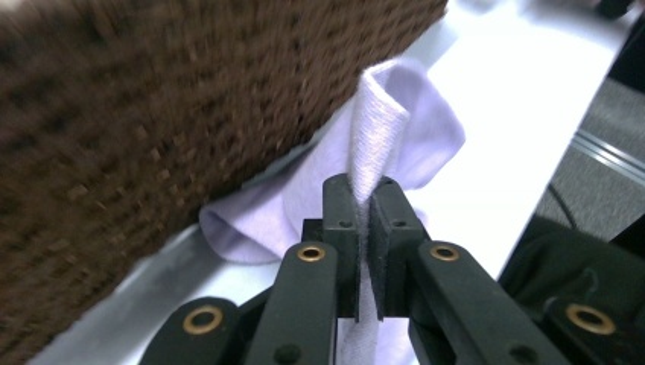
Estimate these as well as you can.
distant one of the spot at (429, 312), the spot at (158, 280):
The spot at (158, 280)
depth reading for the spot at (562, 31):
29.5 cm
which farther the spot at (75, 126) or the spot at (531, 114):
The spot at (531, 114)
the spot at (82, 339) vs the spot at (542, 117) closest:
The spot at (82, 339)
